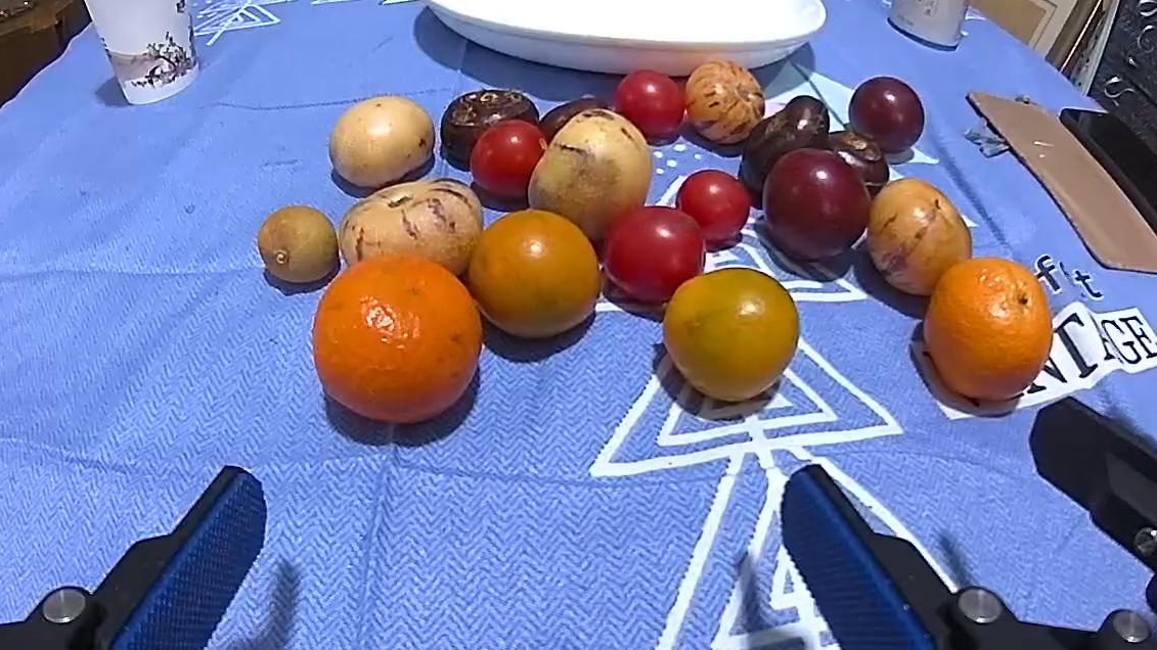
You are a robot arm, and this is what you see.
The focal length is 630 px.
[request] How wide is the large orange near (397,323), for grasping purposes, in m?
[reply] Maybe 0.043 meters.
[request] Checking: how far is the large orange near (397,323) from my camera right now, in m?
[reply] 0.151 meters or so.
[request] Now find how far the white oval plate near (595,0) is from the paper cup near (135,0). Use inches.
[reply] Best guess: 11.6 inches.
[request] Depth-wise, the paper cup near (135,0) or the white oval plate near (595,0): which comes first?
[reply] The paper cup is closer to the camera.
